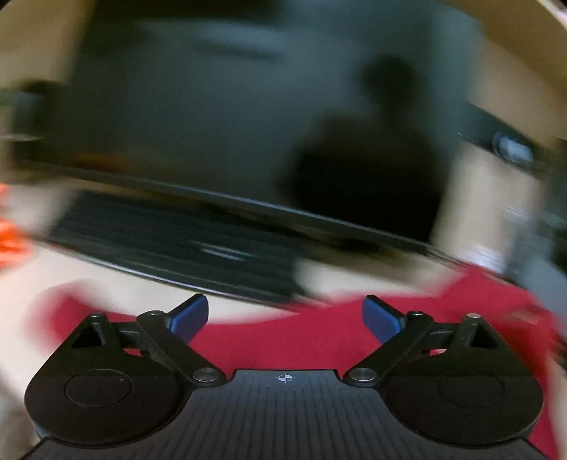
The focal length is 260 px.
Estimate depth: the point at (353, 49).
=> 26.1 centimetres
Estimate the true distance between the point at (401, 172) and the point at (191, 78).
=> 28.9 centimetres
How far do you reckon the point at (323, 170) is from the point at (106, 132)?
=> 30.9 centimetres
Could you estimate how far the point at (323, 170) is from the camera?
=> 31.8 centimetres
Work out how far the point at (401, 172) is from the camera's viewpoint.
=> 31.3 centimetres
